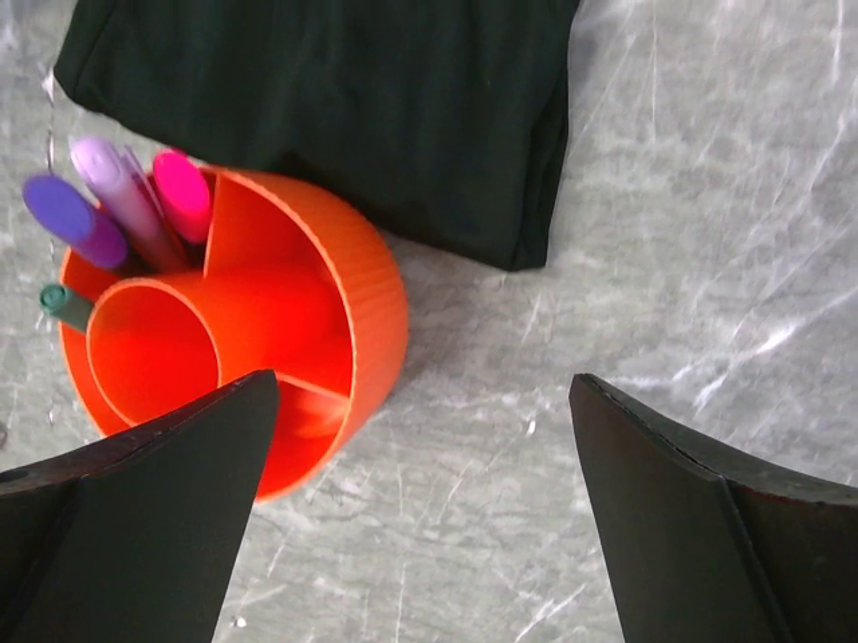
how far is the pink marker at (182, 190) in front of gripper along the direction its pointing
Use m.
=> 0.076 meters
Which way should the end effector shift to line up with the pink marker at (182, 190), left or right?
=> Left
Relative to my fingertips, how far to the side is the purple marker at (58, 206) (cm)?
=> Left by 11.6 centimeters
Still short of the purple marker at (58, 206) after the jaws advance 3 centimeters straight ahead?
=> Yep
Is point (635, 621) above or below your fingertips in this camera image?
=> Below
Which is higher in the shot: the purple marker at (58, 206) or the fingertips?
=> The purple marker at (58, 206)
